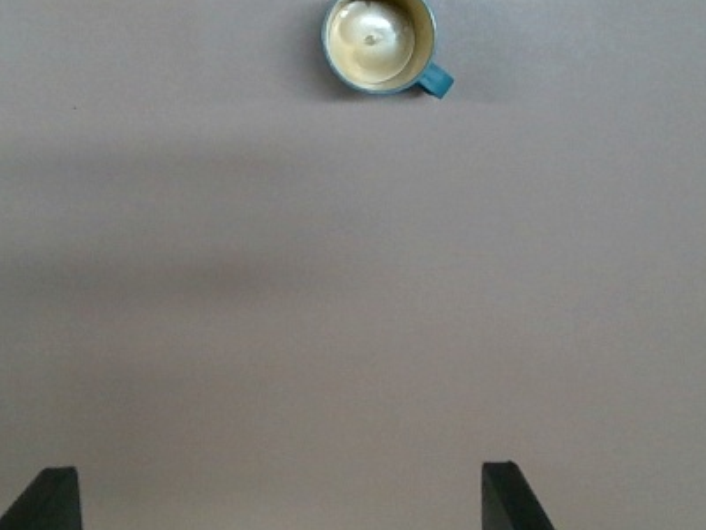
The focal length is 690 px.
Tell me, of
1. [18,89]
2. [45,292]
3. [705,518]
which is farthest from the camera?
[705,518]

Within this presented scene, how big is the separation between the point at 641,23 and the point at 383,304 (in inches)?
12.90

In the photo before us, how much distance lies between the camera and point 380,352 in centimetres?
65.0

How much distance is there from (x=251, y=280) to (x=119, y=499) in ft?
0.89

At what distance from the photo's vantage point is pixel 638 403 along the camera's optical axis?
67.2cm

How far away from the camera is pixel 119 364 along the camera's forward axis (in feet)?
2.13

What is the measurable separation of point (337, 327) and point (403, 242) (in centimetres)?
10.1

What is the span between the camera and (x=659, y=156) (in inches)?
23.69

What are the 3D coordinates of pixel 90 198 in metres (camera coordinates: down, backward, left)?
(-0.060, -0.600, 0.235)

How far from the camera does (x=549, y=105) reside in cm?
58.6

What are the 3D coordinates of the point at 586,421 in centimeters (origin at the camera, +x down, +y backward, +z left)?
(15.0, -67.6, -22.5)

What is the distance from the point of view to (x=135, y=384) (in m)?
0.65

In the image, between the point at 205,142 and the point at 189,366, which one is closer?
the point at 205,142

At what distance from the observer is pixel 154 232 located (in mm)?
611

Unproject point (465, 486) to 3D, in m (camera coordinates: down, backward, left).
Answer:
(0.219, -0.694, -0.110)

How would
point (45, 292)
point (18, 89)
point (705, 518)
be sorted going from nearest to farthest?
1. point (18, 89)
2. point (45, 292)
3. point (705, 518)

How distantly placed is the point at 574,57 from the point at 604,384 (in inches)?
12.08

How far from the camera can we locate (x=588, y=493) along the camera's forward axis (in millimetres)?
699

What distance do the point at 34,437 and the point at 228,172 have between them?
1.085 feet

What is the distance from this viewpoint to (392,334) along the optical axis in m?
0.65

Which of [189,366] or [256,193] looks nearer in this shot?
[256,193]

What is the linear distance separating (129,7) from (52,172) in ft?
0.53

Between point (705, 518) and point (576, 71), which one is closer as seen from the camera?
point (576, 71)
